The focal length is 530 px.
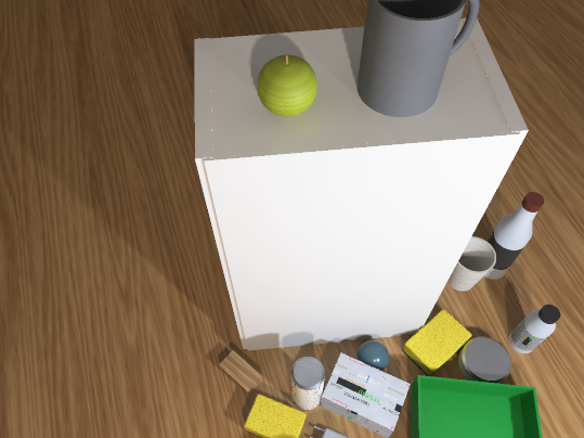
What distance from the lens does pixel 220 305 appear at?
102.1cm

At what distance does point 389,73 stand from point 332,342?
1.968 ft

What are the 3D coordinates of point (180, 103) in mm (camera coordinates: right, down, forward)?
(-280, -289, 1324)

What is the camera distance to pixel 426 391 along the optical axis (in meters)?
0.924

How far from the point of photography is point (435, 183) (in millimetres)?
586

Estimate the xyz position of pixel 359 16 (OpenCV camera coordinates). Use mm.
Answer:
(190, -572, 1505)

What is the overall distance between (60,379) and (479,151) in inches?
32.06

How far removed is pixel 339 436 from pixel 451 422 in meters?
0.195

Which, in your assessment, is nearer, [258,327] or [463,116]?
[463,116]

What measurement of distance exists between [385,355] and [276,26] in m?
0.984

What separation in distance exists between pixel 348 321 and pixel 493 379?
26.9cm

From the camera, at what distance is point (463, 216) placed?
649mm

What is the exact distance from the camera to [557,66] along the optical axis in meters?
1.384

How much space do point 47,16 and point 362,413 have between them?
54.68 inches

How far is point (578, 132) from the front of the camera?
1.258m

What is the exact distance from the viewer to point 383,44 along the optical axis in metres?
0.483

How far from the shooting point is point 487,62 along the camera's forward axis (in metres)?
0.587

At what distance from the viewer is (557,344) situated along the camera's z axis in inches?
38.34

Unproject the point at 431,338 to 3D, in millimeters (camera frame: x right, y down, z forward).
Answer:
(251, 215, 944)
